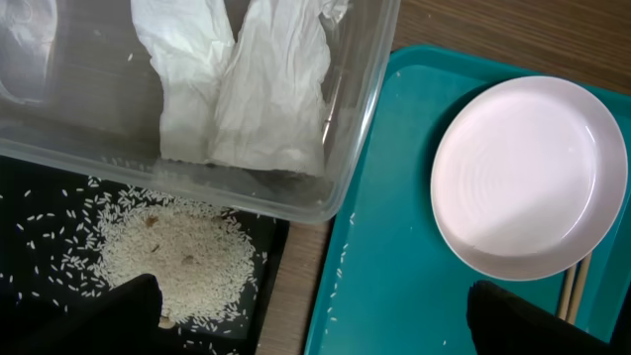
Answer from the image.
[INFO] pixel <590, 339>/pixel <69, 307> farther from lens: Pixel <69, 307>.
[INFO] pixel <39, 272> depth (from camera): 29.0 cm.
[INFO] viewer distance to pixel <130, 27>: 26.2 cm.
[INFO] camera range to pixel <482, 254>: 31.1 cm.
